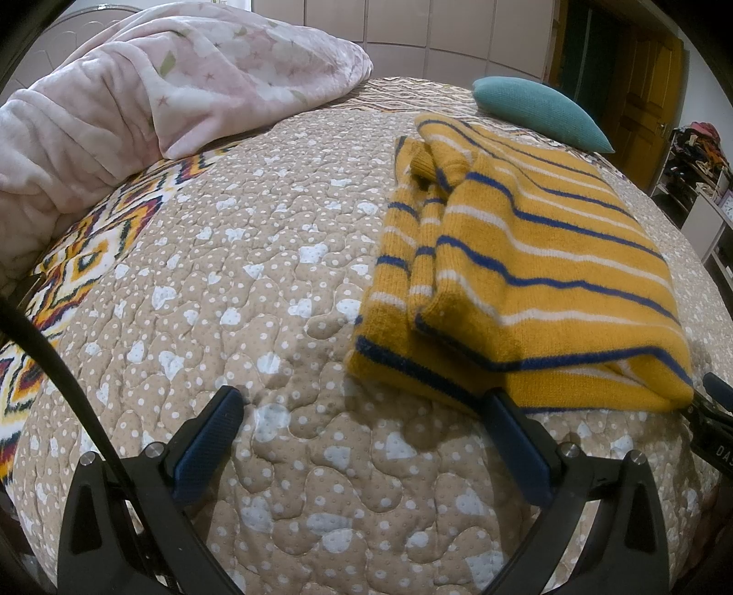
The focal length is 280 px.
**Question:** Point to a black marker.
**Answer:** not in this picture

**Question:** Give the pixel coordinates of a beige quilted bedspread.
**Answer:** (256, 283)

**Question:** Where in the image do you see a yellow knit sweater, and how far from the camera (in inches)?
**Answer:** (527, 283), 4.1 inches

